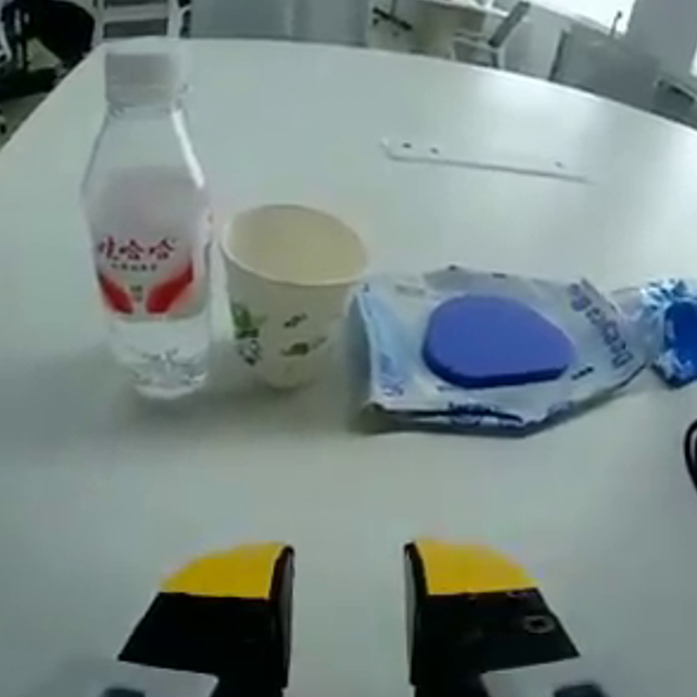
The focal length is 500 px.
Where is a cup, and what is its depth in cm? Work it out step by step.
Position in the image: (296, 260)
Edge pixels: (247, 363), (312, 207)
Size in pixels = sqrt((312 - 247)^2 + (363 - 207)^2) = 169 px
True size: about 9.0 cm
Depth = focal length * true size / size in pixels = 500 * 9.0 / 169 = 26.6 cm
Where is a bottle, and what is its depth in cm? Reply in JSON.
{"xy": [141, 186], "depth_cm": 17.4}
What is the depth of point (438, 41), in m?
3.389
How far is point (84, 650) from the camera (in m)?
0.153
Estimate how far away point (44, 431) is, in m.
0.224
